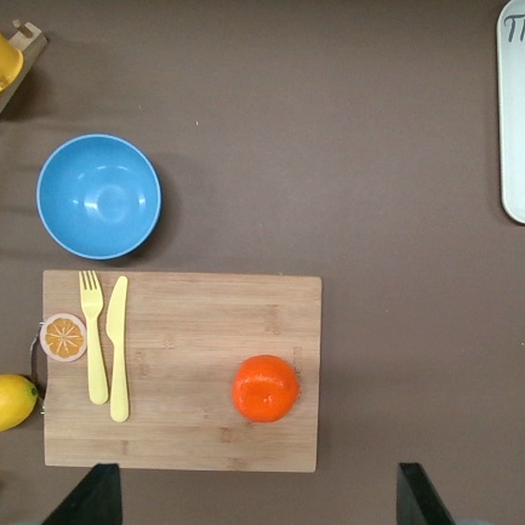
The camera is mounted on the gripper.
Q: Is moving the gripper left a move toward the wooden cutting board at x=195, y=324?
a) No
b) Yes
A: b)
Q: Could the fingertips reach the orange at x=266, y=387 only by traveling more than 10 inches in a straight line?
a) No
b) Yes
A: b)
